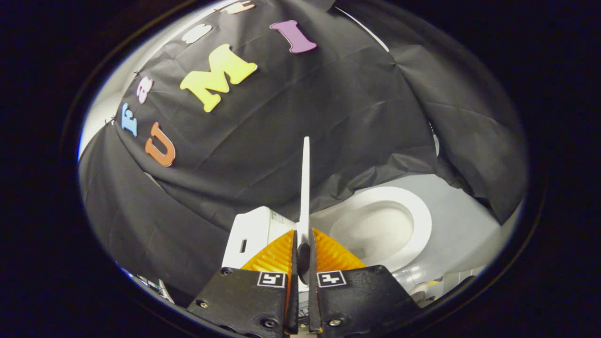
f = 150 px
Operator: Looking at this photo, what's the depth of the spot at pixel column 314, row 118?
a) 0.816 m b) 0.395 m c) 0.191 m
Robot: a)
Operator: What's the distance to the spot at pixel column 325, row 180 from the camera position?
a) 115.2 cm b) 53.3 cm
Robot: a)
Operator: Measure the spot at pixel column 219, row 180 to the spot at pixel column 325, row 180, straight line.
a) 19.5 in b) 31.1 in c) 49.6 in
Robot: b)
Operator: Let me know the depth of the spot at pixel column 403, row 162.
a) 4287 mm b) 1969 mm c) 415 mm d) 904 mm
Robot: d)
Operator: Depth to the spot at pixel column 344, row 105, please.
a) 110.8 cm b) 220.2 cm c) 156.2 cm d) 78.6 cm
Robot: d)
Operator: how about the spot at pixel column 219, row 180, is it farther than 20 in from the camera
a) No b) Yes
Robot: b)
